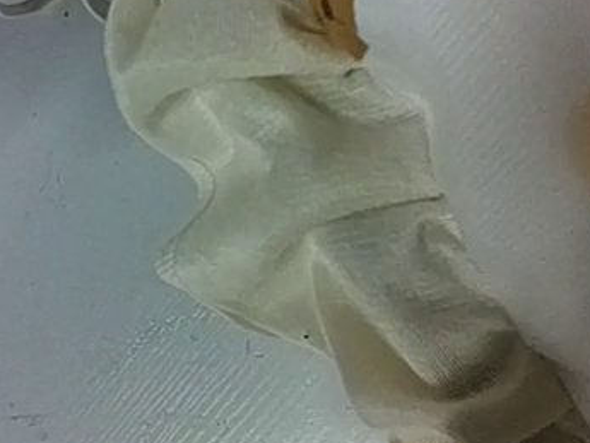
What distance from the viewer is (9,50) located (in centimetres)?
33.1

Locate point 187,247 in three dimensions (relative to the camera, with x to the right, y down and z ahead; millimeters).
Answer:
(-28, 7, 152)

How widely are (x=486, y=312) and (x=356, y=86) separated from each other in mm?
55

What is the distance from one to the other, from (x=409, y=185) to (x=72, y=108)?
0.245 meters

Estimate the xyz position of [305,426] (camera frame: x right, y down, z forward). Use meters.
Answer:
(0.006, 0.088, 0.241)

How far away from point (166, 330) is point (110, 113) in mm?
120

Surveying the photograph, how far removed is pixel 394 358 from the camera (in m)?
0.119

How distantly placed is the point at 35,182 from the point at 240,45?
0.733ft

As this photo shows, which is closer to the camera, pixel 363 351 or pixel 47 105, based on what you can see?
pixel 363 351

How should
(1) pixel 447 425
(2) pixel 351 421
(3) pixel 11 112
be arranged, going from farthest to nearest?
(3) pixel 11 112 → (2) pixel 351 421 → (1) pixel 447 425

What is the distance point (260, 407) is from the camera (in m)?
0.248

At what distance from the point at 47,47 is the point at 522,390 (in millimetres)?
320

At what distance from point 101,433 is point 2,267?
0.111m

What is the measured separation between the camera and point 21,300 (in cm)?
29.4

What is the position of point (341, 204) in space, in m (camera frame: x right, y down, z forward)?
(0.010, -0.004, 0.123)

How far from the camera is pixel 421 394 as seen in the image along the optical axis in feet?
0.377

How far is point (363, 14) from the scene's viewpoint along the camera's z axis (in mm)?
108

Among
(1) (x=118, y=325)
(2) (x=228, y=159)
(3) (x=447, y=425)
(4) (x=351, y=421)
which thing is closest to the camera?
(3) (x=447, y=425)

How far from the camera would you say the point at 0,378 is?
288 millimetres

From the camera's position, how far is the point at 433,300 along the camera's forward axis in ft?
0.382

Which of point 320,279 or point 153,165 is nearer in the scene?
point 320,279

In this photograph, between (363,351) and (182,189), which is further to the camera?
(182,189)

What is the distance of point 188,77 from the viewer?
131mm
